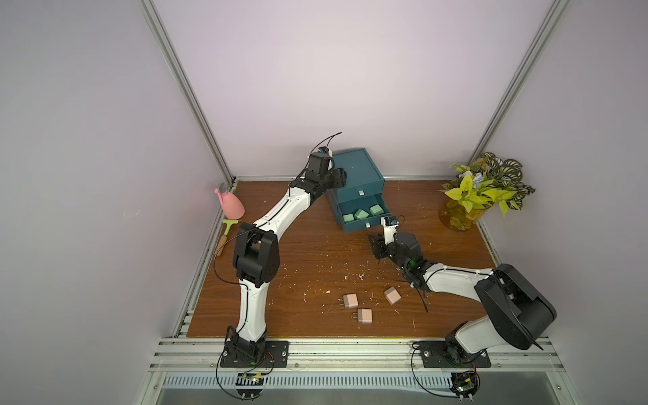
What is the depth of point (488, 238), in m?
1.068
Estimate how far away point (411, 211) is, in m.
1.111
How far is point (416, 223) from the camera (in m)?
1.067
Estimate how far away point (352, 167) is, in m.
0.969
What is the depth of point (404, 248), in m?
0.694
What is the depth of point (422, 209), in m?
1.120
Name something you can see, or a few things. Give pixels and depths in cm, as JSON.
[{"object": "green artificial plant", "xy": [489, 179], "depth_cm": 87.1}, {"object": "amber glass vase", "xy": [465, 208], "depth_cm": 80.2}]
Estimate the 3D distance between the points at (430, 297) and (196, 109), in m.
1.124
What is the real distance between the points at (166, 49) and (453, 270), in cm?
107.8
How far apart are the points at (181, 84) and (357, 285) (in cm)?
96.2
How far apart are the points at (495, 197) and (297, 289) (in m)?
0.764
